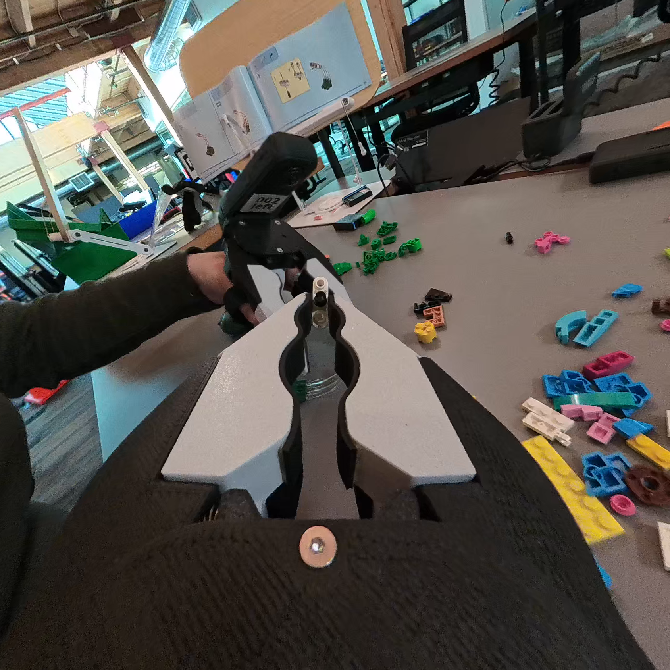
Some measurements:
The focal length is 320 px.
Q: Give the depth of pixel (402,458) relative to the camera. Roughly is fine.
A: 7 centimetres.
Q: Nearer to camera: pixel (551,472), or pixel (264,403)?
A: Pixel (264,403), I think.
Q: Does pixel (620,520) or pixel (133,447) sit farther from the camera?
A: Pixel (620,520).
Q: Could you estimate how far pixel (541,24) is from the camera? Roughly is fine.
A: I'd say 118 centimetres.
Q: Estimate the camera's range to pixel (242,600). Roughly is fine.
A: It's roughly 5 centimetres from the lens.
Q: How far are pixel (242,600) and pixel (541,24) from each other? Roughly is fine.
A: Somewhere around 182 centimetres.
Q: how far is it pixel (551,472) to pixel (402,458)
Roughly is fine.
A: roughly 14 centimetres
